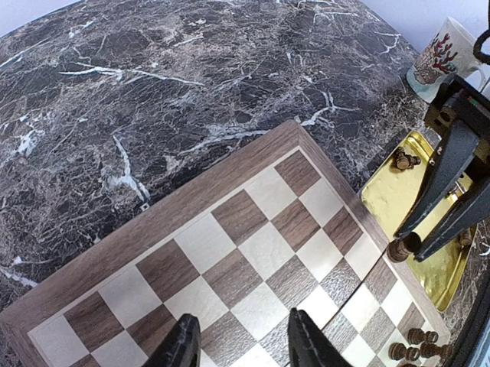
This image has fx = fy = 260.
Relative to my fingers, the mug is on my right.
The planar move that aligns the end effector with the pawn at x=399, y=352 is 0.129 m right and 0.102 m down.
Along where the gripper points, the separation between its tips and the mug is 0.266 m.
